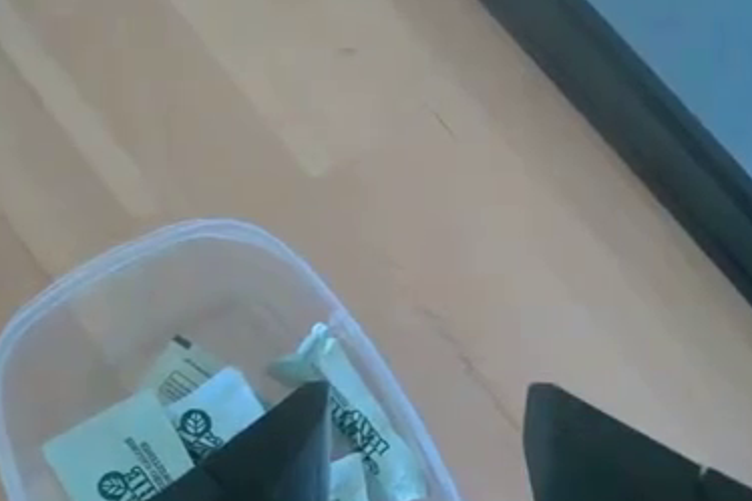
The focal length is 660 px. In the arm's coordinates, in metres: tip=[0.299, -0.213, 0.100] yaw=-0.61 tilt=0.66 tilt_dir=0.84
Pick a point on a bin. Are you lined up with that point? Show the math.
Bin: at (59, 335)
Going straight down, the gripper lands at: (368, 461)
Error right in the picture ≈ -0.099 m
Error up in the picture ≈ 0.041 m
Picture right, in the arm's axes = (cos(yaw), sin(yaw)) = (cos(-0.61), sin(-0.61)) = (0.820, -0.573)
Picture up, in the arm's axes = (-sin(yaw), cos(yaw)) = (0.573, 0.820)
Move = error right × picture right + error up × picture up = -0.099 × (0.820, -0.573) + 0.041 × (0.573, 0.820) = (-0.058, 0.090) m
Target = tip + move = (0.299, -0.213) + (-0.058, 0.090) = (0.241, -0.123) m
Distance to move = √((-0.058)² + 0.090²) = 0.107 m
Lined up (within 0.02 m)? 0.107 ≥ 0.02, so no
